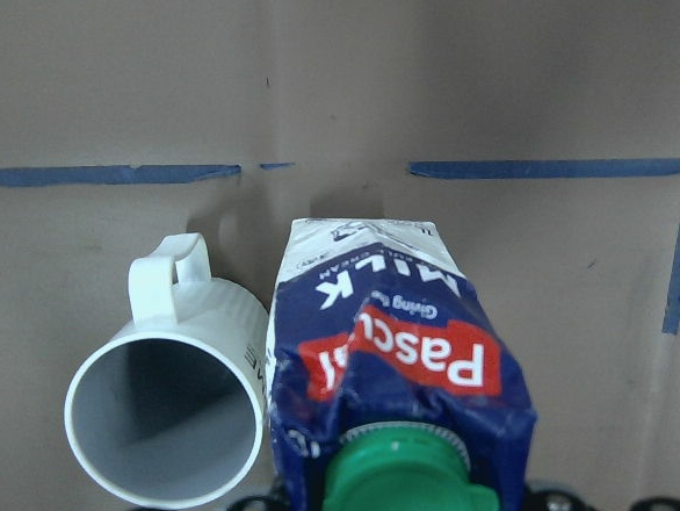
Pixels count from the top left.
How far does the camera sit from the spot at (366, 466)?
around 4 inches
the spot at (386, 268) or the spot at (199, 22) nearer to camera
the spot at (386, 268)
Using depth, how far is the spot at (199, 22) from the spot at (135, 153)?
around 3 inches
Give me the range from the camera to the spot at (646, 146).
around 12 inches
